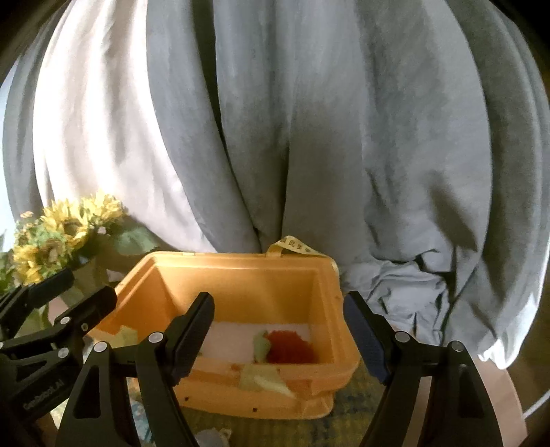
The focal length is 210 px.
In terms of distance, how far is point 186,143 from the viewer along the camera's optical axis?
0.855 ft

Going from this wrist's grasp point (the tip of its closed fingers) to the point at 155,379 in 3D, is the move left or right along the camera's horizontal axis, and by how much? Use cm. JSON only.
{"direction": "left", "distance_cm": 4.0}

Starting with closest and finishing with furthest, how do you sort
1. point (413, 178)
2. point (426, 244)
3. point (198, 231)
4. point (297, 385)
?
point (297, 385) → point (413, 178) → point (426, 244) → point (198, 231)

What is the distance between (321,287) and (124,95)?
1.599ft

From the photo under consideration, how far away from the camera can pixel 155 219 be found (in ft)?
1.204

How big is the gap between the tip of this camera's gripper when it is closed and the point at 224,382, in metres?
0.095

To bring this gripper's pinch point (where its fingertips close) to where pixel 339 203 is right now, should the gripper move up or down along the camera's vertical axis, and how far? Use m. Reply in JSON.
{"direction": "up", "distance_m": 0.082}

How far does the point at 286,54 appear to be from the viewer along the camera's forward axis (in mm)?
211

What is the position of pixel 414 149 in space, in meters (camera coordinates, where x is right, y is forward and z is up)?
(0.177, 0.217, 0.113)

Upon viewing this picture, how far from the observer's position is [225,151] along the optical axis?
27.5 cm

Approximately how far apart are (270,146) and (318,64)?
13.4cm

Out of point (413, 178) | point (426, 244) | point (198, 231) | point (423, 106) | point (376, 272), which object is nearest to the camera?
point (423, 106)

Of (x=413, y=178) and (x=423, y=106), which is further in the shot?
(x=413, y=178)

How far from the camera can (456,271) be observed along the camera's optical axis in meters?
0.258

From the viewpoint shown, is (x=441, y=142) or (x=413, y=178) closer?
(x=441, y=142)

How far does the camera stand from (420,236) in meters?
0.297

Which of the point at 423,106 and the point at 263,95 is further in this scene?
the point at 263,95

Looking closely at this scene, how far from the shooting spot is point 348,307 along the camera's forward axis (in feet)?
0.332

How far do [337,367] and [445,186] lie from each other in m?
0.248

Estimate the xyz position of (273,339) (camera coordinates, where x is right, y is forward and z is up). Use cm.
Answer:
(-0.6, 26.7, -14.2)

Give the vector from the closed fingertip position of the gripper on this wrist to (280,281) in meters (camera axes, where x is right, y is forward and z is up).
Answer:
(0.002, 0.181, -0.030)

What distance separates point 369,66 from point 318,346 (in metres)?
0.413

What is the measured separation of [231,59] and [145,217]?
0.319m

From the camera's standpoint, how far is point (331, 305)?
0.219 meters

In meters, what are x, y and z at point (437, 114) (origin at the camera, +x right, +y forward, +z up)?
(0.194, 0.170, 0.148)

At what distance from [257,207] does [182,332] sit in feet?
0.863

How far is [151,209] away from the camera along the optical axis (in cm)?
35.8
